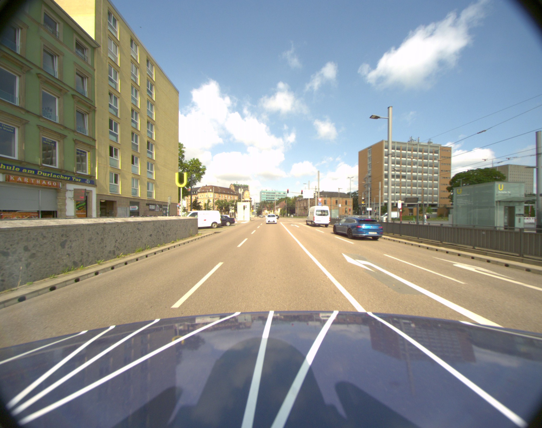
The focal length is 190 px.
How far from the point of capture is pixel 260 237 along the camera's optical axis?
1344 cm

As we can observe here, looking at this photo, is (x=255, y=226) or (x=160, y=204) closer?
(x=255, y=226)

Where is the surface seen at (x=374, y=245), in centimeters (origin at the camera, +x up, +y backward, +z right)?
(-165, -1063, 573)

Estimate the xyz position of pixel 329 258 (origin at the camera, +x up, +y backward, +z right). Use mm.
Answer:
(-1617, -7311, 2192)

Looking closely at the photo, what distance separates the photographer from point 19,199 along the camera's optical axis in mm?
12584

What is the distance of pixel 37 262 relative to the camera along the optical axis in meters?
4.28

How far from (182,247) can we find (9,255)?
6216 mm

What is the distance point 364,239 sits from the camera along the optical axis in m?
10.2

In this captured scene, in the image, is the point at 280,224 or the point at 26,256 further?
the point at 280,224

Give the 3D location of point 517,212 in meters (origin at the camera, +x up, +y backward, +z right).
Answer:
(0.28, -14.89, 19.17)

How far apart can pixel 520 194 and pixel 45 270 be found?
26.7m

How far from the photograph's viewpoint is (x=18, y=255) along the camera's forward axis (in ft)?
13.0

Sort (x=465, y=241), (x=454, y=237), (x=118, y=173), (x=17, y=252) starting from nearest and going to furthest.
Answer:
1. (x=17, y=252)
2. (x=465, y=241)
3. (x=454, y=237)
4. (x=118, y=173)

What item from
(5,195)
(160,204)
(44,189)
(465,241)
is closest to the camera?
(465,241)

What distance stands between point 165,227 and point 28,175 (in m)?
12.0

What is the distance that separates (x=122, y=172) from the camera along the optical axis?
2066cm

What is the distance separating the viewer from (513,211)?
49.4ft

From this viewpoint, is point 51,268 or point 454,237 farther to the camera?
point 454,237

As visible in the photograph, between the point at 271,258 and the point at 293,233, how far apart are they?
876 cm

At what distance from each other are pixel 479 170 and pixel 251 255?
10549 centimetres

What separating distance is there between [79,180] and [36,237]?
16.5 meters

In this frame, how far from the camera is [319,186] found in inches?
1354

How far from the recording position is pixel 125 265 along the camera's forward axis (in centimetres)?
615
